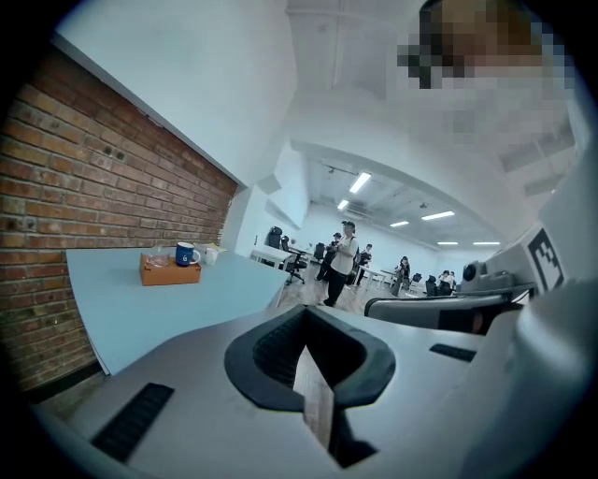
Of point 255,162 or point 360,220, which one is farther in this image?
point 360,220

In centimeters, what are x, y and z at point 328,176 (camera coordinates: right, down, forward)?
(76.8, -179.6, 380.3)

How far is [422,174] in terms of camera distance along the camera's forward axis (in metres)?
1.236

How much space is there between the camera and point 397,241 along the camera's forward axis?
4722 millimetres

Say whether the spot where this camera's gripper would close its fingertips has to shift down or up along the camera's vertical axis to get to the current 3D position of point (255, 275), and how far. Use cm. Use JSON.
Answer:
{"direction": "down", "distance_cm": 18.8}

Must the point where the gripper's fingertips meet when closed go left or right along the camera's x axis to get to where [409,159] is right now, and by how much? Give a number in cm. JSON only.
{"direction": "right", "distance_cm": 122.5}

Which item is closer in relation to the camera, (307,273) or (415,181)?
(415,181)

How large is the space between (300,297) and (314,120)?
2774 millimetres

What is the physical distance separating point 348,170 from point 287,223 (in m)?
2.102

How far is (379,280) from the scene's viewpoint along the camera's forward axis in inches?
187.02

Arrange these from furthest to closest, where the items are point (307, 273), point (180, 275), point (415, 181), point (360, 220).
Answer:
point (360, 220) > point (307, 273) > point (415, 181) > point (180, 275)

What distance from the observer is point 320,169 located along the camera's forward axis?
357.1 cm

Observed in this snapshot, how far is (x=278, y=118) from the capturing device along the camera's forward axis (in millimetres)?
1309

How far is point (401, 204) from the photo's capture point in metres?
3.818

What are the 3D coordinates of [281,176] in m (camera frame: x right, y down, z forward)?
(-0.229, -0.729, 1.549)

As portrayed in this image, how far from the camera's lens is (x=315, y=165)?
3411 millimetres

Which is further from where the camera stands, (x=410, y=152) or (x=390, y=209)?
(x=390, y=209)

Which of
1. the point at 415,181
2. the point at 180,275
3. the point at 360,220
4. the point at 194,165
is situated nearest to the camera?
the point at 180,275

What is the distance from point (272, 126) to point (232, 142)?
0.675m

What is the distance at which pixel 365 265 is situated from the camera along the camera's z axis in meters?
4.478

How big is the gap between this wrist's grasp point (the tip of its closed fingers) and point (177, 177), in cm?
106.0

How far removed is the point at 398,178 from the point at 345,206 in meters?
3.590

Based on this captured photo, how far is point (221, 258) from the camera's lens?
38.27 inches

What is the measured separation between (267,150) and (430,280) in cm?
437.7

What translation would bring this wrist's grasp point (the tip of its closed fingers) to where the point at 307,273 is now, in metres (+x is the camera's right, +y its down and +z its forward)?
(0.192, 1.035, 4.260)

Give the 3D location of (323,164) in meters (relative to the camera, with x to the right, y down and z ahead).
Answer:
(0.554, -1.871, 3.259)

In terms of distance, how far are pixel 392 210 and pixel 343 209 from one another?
5.855 ft
